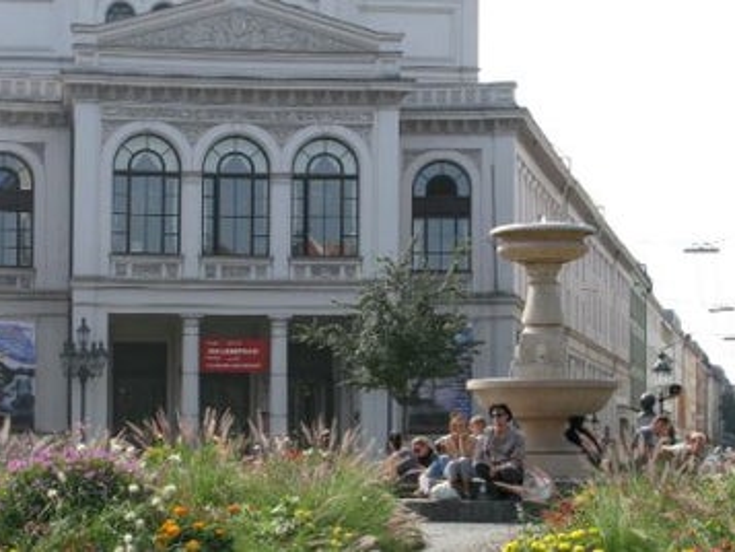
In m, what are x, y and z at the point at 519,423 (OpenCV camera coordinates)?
(1.99, 1.92, 28.74)

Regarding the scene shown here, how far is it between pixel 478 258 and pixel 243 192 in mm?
9008

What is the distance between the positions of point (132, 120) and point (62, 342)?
7719 millimetres

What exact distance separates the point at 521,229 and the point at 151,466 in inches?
495

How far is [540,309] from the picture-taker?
100ft

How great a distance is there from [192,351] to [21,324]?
19.2ft

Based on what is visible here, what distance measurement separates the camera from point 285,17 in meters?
69.1

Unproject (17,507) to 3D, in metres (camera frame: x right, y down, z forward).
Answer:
(-2.67, 1.77, 16.67)

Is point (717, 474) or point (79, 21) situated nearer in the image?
point (717, 474)

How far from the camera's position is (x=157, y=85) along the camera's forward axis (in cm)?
6729

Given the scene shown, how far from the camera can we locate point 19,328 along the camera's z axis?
6923cm

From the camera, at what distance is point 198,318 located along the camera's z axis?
6813 centimetres

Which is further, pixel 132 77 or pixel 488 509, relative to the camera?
pixel 132 77

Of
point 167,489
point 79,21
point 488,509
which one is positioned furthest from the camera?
point 79,21

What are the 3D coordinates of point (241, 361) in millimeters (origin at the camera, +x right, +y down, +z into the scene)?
(-3903, 2655, 68169)

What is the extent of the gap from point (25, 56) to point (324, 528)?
62068 millimetres

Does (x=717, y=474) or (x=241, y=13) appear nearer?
(x=717, y=474)

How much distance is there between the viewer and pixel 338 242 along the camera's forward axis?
227 ft

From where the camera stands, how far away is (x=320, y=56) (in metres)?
68.7

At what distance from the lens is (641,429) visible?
1073 inches

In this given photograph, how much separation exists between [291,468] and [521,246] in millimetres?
12126

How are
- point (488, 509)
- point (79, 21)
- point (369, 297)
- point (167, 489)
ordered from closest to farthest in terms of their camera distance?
point (167, 489)
point (488, 509)
point (369, 297)
point (79, 21)

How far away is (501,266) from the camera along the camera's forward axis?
72.8 metres
